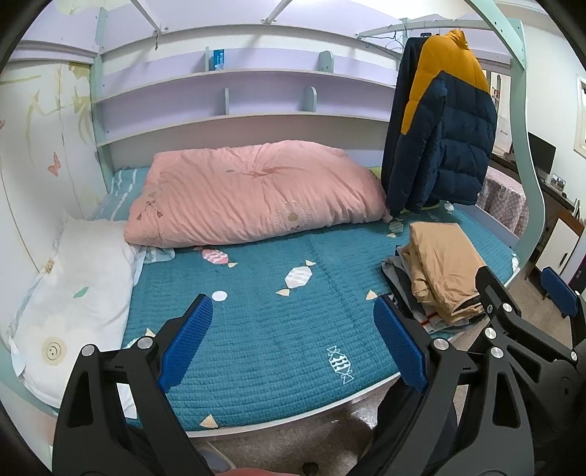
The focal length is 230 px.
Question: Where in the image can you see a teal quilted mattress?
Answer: 263,330

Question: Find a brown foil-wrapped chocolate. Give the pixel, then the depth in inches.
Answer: I'd need a view that shows the brown foil-wrapped chocolate, and this one doesn't.

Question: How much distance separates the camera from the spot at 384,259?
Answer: The camera is 25.6 inches from the spot at 384,259.

